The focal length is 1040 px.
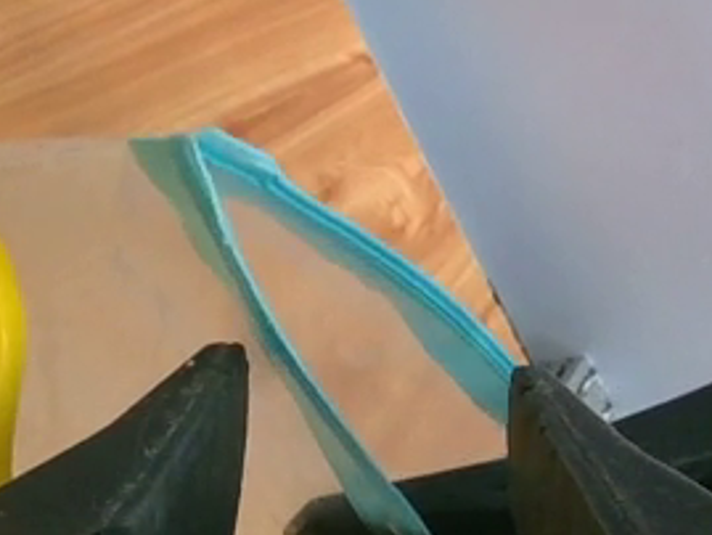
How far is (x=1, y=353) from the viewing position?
0.129 metres

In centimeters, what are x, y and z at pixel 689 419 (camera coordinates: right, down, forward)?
(5.2, 2.4, 16.1)

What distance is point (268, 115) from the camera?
559 millimetres

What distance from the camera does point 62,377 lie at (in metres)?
0.421

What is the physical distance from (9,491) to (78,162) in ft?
1.219

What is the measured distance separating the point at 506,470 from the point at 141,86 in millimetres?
372

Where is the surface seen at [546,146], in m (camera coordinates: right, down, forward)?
(0.128, -0.081, 0.694)

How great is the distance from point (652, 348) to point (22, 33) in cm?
47.5

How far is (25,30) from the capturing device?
45.1 centimetres

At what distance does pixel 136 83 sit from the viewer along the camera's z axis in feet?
1.617

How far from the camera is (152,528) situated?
9.8cm

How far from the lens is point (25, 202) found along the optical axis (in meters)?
0.426

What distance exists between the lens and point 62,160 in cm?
44.2

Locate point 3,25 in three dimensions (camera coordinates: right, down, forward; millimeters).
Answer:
(-151, -104, 444)

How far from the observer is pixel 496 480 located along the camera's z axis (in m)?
0.163

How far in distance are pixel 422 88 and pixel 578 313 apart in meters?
0.196

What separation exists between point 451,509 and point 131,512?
82mm
